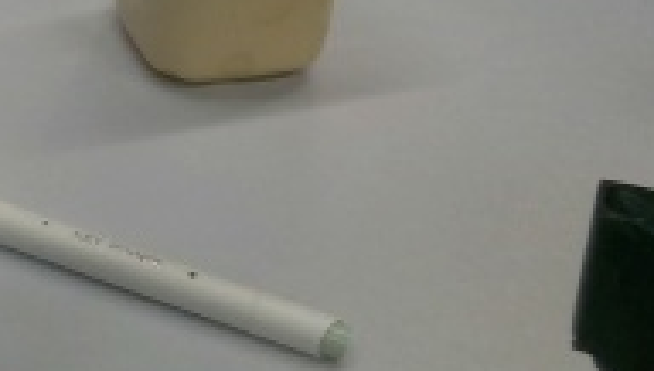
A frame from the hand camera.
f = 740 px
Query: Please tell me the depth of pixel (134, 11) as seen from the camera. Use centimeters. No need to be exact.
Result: About 30 cm.
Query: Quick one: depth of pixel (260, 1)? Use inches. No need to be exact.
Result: That's 11 in.
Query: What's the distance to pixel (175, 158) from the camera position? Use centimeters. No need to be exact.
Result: It's 27 cm away.
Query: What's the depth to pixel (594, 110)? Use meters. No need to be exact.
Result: I'd say 0.37 m.
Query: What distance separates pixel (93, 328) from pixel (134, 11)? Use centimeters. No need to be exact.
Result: I get 15 cm.
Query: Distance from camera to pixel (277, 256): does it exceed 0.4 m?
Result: Nope
